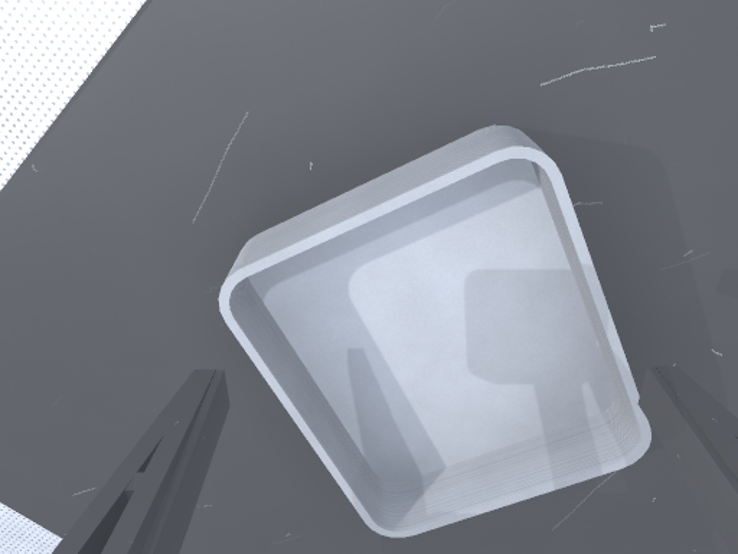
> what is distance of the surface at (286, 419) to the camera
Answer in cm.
24.3 centimeters.
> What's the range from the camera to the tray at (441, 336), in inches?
Maybe 8.7 inches.
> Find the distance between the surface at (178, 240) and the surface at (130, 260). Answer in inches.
It's about 0.8 inches.
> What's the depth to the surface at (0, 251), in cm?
21.0 centimeters.
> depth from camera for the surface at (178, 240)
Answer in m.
The depth is 0.207 meters.
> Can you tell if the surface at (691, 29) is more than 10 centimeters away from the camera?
yep
